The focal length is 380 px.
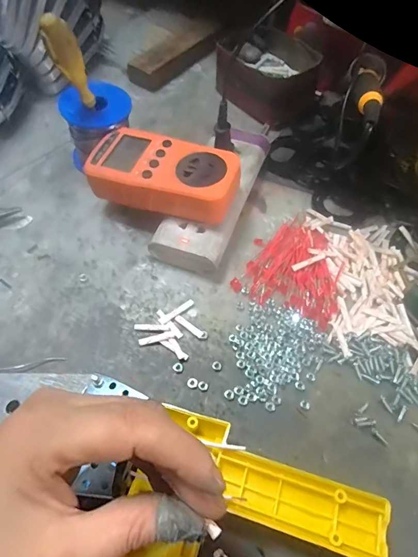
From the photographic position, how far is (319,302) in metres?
0.32

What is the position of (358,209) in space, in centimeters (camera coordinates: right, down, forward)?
(15.4, -7.1, 38.6)

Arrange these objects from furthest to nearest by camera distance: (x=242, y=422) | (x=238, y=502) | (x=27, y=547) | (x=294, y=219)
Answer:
(x=294, y=219)
(x=242, y=422)
(x=238, y=502)
(x=27, y=547)

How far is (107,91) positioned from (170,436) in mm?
341

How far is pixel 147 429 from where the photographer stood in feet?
0.45

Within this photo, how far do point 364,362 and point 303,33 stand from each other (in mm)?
381

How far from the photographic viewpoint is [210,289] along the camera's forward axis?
0.33 m

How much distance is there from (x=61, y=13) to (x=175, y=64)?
0.14m

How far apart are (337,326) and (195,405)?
0.436 feet

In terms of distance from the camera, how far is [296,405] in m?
0.28

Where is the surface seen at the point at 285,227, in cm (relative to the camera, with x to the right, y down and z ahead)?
(7.4, -4.9, 36.3)

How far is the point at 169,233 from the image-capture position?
1.061ft

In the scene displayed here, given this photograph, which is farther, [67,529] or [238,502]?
[238,502]

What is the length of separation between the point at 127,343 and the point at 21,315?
3.51 inches

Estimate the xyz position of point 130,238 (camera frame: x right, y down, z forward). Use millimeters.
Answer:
(-73, -38, 351)

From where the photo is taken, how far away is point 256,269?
337 mm

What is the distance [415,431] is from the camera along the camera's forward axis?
0.901 ft

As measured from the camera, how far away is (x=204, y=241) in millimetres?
317

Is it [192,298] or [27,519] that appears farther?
[192,298]

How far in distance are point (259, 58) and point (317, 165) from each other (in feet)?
0.55

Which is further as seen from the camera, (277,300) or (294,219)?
(294,219)

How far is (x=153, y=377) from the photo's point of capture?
0.28 m

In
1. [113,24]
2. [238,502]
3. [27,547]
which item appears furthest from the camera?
[113,24]
